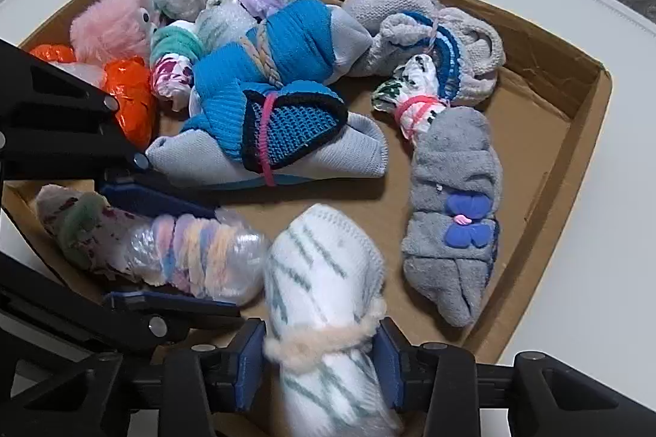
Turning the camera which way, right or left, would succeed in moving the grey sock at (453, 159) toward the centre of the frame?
right
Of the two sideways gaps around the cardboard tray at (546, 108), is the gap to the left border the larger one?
yes
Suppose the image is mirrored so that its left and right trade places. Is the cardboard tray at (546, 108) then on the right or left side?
left
